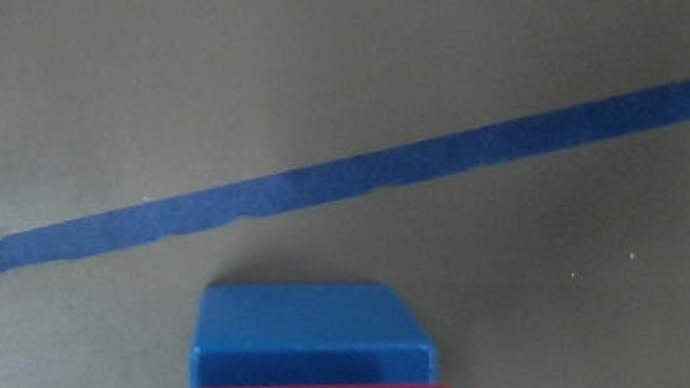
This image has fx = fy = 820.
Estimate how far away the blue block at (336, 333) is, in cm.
17.0
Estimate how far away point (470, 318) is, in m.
0.210
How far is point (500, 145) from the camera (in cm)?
20.1
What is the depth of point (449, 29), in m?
0.195
